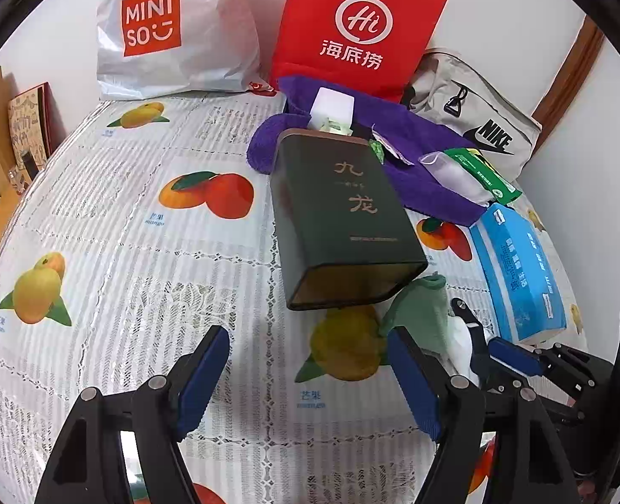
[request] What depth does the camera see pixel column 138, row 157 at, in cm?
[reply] Somewhere near 20.9 centimetres.
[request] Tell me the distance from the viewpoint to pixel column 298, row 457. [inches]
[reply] Close to 4.6 inches.
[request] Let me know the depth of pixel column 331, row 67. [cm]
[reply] The camera is 33.2 centimetres from pixel column 331, row 67.
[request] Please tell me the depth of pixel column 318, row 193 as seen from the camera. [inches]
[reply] Close to 5.9 inches.
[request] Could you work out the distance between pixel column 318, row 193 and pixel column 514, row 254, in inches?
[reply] Close to 8.5 inches.
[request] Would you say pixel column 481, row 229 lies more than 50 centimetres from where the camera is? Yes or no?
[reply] No.
